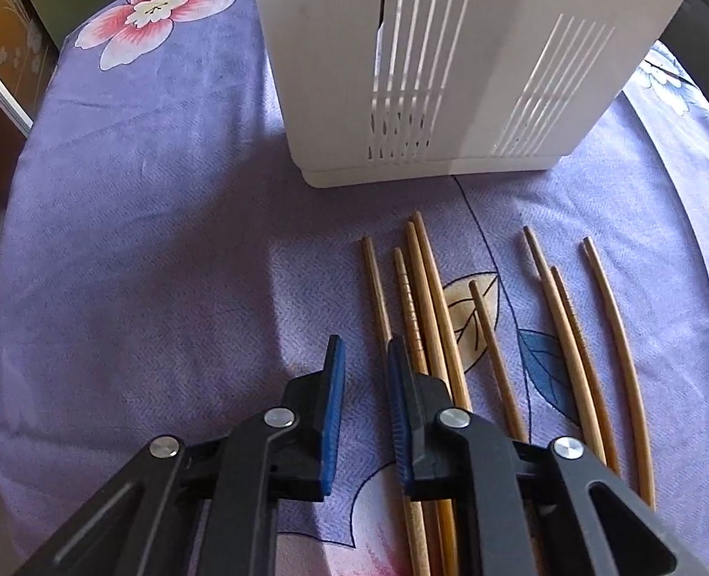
Input: I want to know how far the chopsticks at 566,327 is from the camera. A rough figure will do. Write numbers in words.
Output: Fourteen centimetres.
Input: How far is the chopsticks at 566,327 away from the lilac cloth at 145,201? A rough figure will do. Write numbers in words.
Output: Twenty centimetres.
Input: Give the depth of the lilac cloth at 145,201 relative to the camera. A rough figure will do. Write numbers in words.
Output: Sixteen centimetres.
Input: How far is the slotted utensil holder at 464,20 from where the picture was taken? A rough figure will do. Write numbers in words.
Output: Eight centimetres.
Input: Is it more than 30 centimetres from the camera to the point at 621,312?
Output: No.
Input: Give the depth of the point at 368,498 relative to the camera. A rough figure will do. Write numbers in words.
Output: Twelve centimetres.
Input: Find the depth of the point at 244,112. A rough figure will do. Write numbers in words.
Output: Eighteen centimetres.
